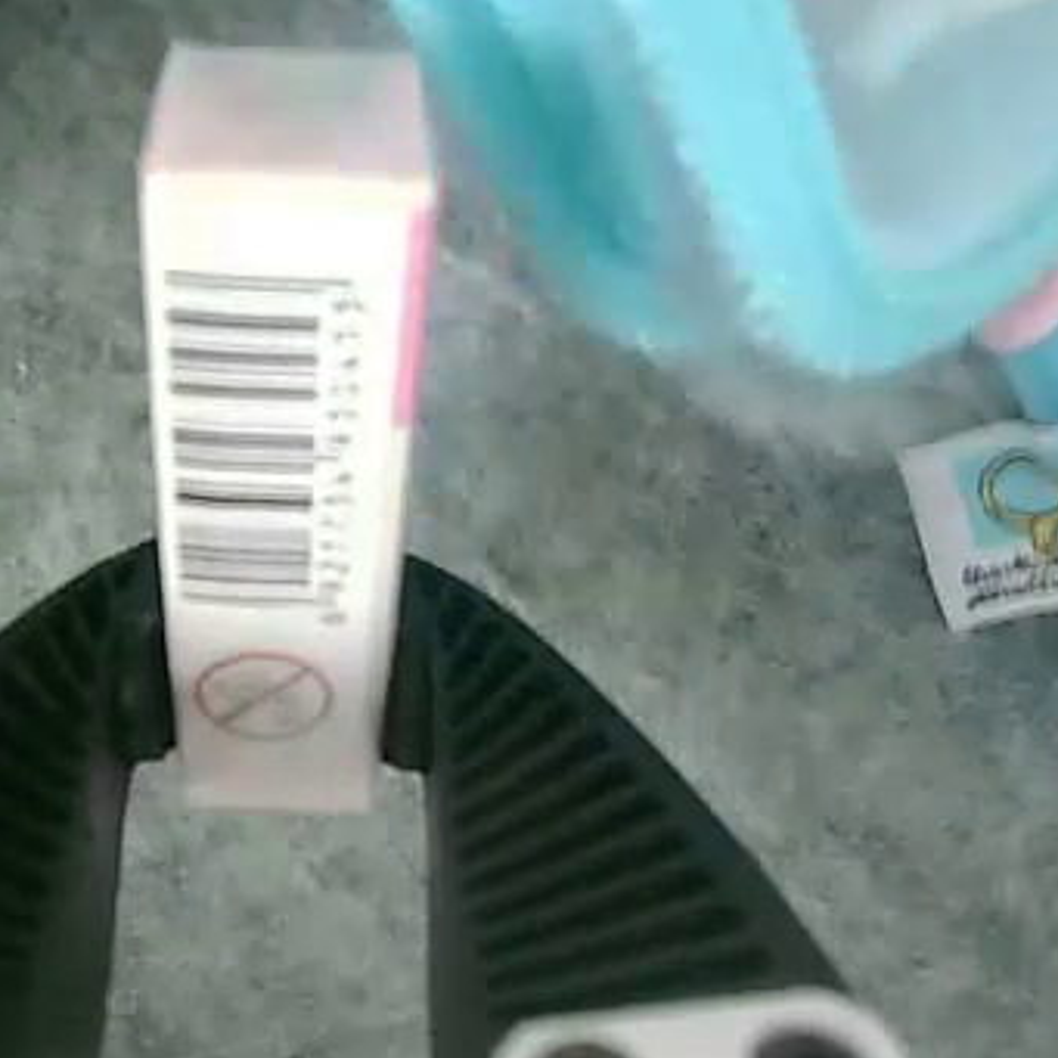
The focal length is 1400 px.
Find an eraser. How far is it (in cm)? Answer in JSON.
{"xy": [280, 404], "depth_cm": 10.2}
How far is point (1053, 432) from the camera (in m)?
0.19
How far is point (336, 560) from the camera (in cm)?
11.0
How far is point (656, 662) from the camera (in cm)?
19.6
